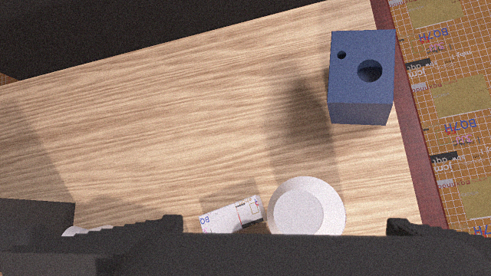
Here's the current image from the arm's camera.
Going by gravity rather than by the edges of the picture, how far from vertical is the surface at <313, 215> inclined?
approx. 90 deg
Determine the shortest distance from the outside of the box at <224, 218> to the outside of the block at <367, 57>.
approx. 0.098 m
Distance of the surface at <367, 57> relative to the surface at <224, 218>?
approx. 0.187 m
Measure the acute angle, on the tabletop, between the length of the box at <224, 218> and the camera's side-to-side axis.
approx. 19 deg
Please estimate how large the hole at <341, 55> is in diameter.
approx. 0.007 m
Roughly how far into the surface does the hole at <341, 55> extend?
approx. 0.012 m
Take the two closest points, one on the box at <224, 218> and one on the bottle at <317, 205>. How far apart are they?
approx. 0.017 m
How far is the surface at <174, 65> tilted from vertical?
approx. 90 deg
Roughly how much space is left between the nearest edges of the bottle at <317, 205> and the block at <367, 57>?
approx. 0.061 m
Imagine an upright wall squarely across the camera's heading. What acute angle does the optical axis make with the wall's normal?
approx. 71 deg
